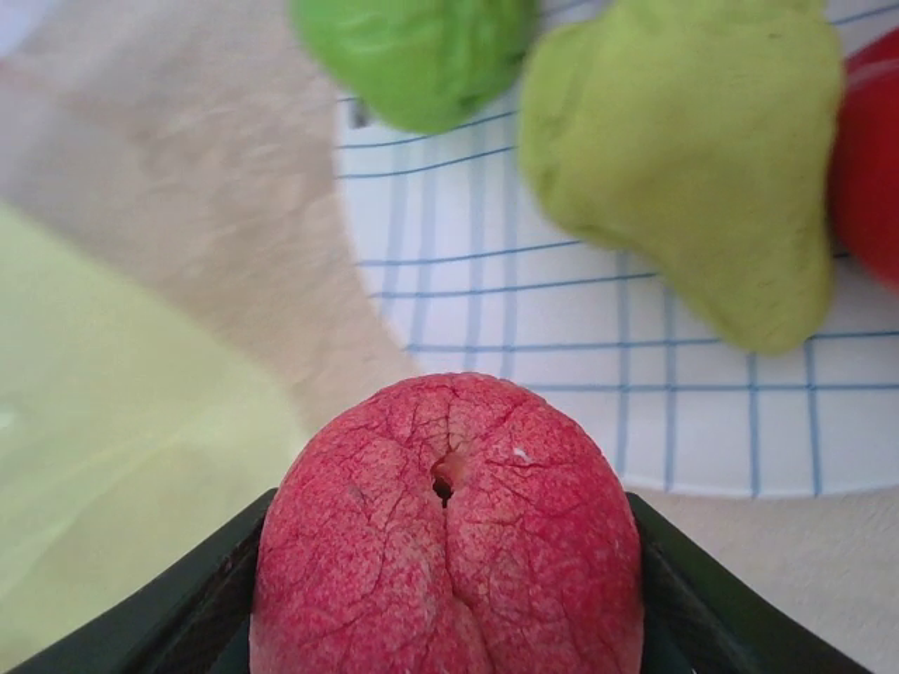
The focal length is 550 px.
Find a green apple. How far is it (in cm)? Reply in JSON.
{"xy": [415, 48], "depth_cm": 14.5}
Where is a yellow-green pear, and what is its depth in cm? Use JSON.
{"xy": [688, 156], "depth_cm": 9.8}
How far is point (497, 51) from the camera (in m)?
0.15
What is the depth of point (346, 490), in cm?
7.4
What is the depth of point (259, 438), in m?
0.24
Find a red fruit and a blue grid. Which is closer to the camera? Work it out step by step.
Red fruit: at (447, 534), depth ≈ 7.1 cm
Blue grid: at (562, 323), depth ≈ 16.7 cm
Depths: 7.1 < 16.7
Closer: red fruit
